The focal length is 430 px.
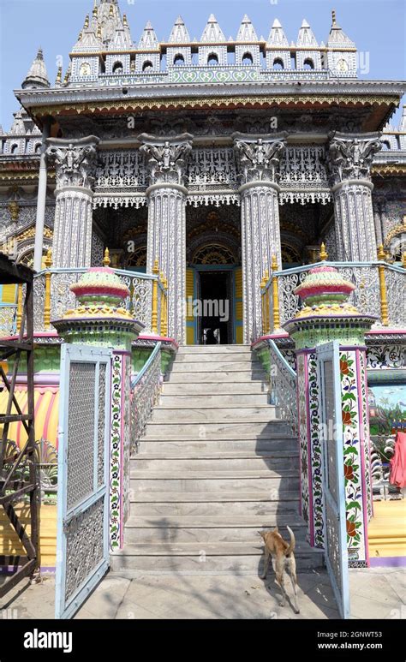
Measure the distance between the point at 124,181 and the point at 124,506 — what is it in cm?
874

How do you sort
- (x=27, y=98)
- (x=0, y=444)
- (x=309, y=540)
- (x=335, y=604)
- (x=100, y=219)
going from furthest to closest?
(x=100, y=219) > (x=27, y=98) > (x=0, y=444) > (x=309, y=540) > (x=335, y=604)

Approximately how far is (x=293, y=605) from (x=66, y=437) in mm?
2297

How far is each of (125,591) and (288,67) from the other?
12.3 metres

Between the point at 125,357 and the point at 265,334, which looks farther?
the point at 265,334

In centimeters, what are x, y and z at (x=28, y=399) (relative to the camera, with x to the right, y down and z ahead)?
(-184, 72, 450)

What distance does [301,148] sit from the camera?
11.0 metres

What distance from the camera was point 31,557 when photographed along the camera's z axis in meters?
4.16

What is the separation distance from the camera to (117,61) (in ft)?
38.2

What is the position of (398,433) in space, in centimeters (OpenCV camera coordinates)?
(256, 134, 557)

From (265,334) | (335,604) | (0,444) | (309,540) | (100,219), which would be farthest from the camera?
(100,219)

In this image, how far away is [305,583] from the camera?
12.8 feet

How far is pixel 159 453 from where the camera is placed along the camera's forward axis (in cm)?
553

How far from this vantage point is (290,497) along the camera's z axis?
4.88 meters

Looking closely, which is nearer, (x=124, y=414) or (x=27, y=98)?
(x=124, y=414)

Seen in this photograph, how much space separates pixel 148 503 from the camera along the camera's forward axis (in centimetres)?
483

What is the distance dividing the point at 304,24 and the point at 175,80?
418 cm

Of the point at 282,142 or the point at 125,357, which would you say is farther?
the point at 282,142

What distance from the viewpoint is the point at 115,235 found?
534 inches

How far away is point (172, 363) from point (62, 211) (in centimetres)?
542

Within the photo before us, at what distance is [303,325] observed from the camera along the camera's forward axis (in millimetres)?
4637

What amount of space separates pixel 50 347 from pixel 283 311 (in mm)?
3998

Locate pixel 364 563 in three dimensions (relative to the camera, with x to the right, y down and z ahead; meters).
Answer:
(1.60, 2.30, 4.21)
